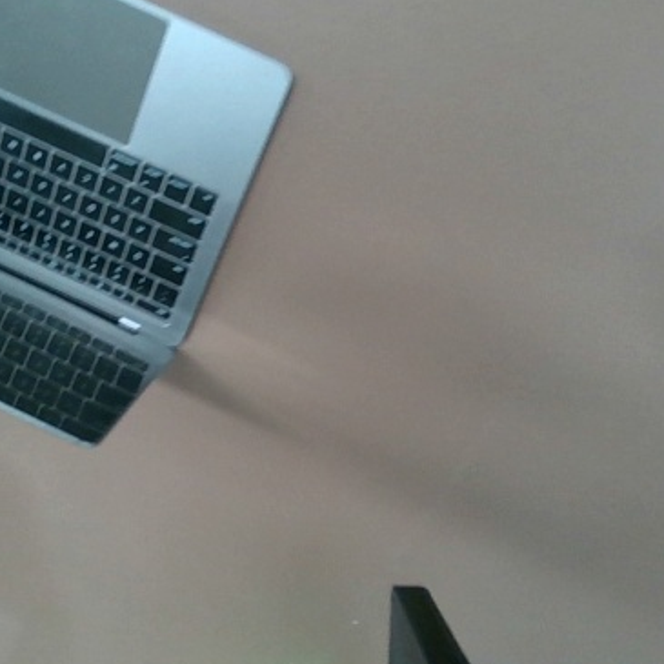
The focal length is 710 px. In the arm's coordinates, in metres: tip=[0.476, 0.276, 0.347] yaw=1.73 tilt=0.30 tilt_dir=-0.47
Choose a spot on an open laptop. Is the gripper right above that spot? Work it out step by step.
Open laptop: pixel (15, 181)
Going straight down, the gripper lands at: (306, 254)
Error right in the image ≈ -0.205 m
Error up in the image ≈ 0.049 m
Image right, in the arm's axes = (cos(yaw), sin(yaw)) = (cos(1.73), sin(1.73)) = (-0.159, 0.987)
Image up, in the arm's axes = (-sin(yaw), cos(yaw)) = (-0.987, -0.159)
Move = error right × image right + error up × image up = -0.205 × (-0.159, 0.987) + 0.049 × (-0.987, -0.159) = (-0.016, -0.210) m
New position = tip + move = (0.476, 0.276) + (-0.016, -0.210) = (0.460, 0.066) m
Distance to move = √((-0.016)² + (-0.210)²) = 0.211 m
Lined up (within 0.02 m)? 0.211 ≥ 0.02, so no
